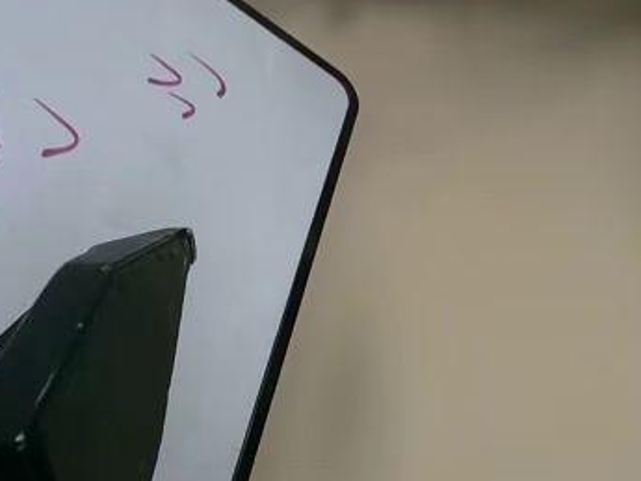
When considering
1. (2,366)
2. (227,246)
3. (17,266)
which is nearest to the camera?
(2,366)

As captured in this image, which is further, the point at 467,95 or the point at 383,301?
the point at 467,95

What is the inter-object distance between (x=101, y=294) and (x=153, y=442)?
0.077 feet

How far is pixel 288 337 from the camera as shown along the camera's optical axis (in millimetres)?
217

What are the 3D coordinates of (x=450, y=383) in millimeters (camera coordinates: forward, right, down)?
(225, 40, 44)

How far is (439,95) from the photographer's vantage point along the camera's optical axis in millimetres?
302

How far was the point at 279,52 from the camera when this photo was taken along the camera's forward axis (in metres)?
0.264

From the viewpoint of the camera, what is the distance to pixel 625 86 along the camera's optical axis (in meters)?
0.305

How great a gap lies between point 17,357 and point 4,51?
158 mm

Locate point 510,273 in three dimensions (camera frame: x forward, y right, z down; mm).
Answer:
(249, 65, 11)

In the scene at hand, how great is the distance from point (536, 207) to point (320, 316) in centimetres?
9.2

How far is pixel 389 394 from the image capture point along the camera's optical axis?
0.731 feet

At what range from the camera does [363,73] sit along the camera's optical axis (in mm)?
311

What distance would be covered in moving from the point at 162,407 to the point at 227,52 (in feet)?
0.582

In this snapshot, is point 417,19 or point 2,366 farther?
point 417,19

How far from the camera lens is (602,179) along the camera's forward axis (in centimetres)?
27.5

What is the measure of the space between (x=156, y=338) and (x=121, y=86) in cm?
14.5

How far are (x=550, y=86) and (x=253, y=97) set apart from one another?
0.135 m

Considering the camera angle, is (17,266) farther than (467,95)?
No

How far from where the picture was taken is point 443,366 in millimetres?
228

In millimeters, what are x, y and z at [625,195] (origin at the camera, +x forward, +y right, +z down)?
(269, 115, -17)

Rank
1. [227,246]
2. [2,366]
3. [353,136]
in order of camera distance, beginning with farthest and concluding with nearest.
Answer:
[353,136] → [227,246] → [2,366]

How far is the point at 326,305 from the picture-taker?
241 mm
